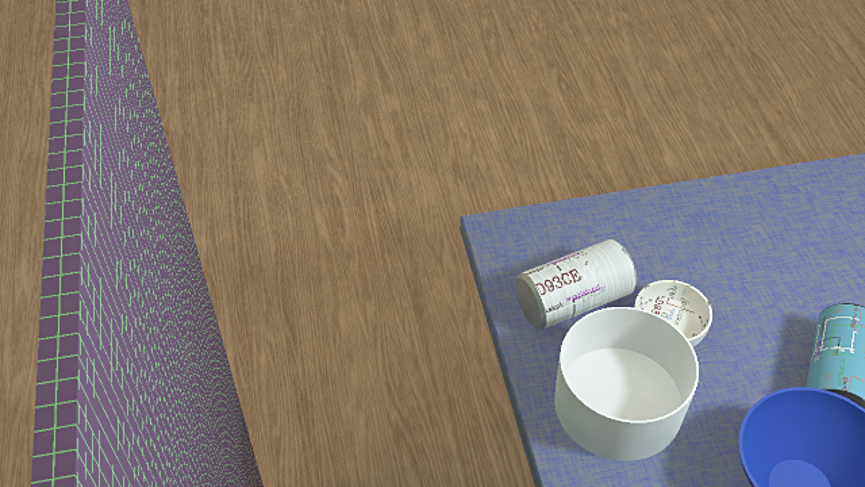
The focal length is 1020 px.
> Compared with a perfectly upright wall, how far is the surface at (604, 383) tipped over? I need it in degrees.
90 degrees
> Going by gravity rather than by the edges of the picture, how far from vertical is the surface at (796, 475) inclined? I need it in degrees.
90 degrees
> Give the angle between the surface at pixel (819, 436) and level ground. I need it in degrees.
54 degrees
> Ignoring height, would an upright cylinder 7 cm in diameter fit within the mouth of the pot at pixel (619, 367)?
yep
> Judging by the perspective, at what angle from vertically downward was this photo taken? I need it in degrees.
40 degrees
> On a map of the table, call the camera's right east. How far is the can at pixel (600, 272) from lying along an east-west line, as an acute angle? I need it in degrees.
25 degrees
